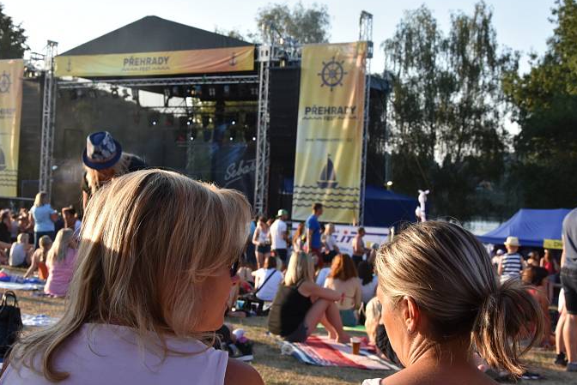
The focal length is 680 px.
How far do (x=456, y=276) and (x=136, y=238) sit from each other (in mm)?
692

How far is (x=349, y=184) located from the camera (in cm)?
1540

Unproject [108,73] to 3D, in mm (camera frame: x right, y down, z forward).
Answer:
(-4872, -3232, 18560)

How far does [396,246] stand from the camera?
1.60m

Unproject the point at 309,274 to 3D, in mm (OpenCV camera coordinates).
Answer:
(203, 795, 6552)

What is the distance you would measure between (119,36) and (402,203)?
9358 mm

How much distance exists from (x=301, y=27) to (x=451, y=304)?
1381 inches

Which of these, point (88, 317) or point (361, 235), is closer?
point (88, 317)

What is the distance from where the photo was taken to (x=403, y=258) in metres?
1.54

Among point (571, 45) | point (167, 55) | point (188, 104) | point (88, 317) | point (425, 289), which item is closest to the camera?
point (88, 317)

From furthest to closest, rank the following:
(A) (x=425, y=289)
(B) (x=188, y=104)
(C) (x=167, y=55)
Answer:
(B) (x=188, y=104), (C) (x=167, y=55), (A) (x=425, y=289)

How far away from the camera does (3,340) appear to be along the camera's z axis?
17.8 feet

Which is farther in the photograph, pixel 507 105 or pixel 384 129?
pixel 507 105

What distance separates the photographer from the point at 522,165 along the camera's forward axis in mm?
27750

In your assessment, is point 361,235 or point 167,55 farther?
point 167,55

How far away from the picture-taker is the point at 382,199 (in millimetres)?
19947

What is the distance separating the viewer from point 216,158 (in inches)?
827

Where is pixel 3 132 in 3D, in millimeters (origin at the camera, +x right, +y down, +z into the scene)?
(-8402, -1773, 20243)

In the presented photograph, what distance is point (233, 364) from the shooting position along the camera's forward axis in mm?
1228

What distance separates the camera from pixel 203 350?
122cm

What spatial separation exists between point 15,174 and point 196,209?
20106 mm

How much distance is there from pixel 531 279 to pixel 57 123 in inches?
700

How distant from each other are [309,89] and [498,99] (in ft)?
51.3
